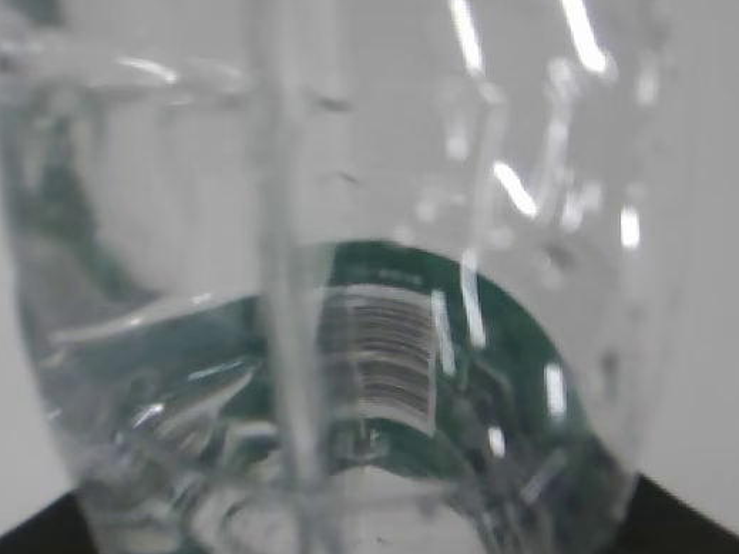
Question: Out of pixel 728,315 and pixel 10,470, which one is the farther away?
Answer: Pixel 10,470.

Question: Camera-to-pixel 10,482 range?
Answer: 36.3 cm.

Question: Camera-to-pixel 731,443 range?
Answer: 28.3 cm.

